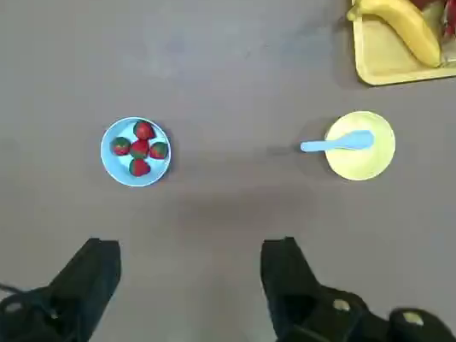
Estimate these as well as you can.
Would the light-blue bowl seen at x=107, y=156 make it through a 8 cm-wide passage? Nope
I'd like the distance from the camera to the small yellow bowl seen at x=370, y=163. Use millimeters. It's 579 mm away.
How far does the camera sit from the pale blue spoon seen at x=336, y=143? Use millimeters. About 559 mm from the camera.
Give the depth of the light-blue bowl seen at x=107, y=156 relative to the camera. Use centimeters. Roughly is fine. Around 57 cm.
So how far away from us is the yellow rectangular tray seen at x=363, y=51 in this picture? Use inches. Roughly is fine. The camera is 22 in from the yellow rectangular tray seen at x=363, y=51.
